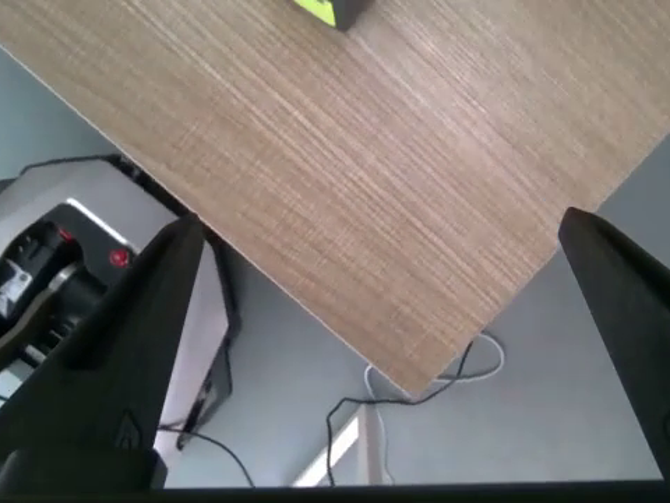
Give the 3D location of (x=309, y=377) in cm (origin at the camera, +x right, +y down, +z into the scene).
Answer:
(-5.8, 28.4, 103.3)

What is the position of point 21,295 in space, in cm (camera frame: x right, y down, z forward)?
(-57.8, 8.1, 84.7)

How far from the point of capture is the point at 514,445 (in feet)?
3.397

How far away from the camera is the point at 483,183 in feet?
0.778

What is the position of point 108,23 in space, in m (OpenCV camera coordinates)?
(-0.118, -0.119, 0.238)

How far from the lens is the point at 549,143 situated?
0.764ft

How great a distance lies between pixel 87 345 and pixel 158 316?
1.6cm

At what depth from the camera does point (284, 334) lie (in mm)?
1023

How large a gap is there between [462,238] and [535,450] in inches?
39.35

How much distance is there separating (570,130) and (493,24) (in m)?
0.067

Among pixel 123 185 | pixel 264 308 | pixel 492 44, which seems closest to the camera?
pixel 492 44

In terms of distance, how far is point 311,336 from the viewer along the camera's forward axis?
40.16 inches

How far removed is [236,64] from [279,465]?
1.022m

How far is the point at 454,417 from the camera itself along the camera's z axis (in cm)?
103.1

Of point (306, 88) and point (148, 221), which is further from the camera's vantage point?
point (148, 221)

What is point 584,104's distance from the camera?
23.0 cm

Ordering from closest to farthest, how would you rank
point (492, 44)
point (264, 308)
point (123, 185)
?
1. point (492, 44)
2. point (123, 185)
3. point (264, 308)

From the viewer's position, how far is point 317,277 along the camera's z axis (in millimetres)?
248

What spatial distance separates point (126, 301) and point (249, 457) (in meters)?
1.095

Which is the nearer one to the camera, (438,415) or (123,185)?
(123,185)

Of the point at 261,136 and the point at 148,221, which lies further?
the point at 148,221

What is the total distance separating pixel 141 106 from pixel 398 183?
0.464ft

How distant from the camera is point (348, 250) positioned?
0.245 m
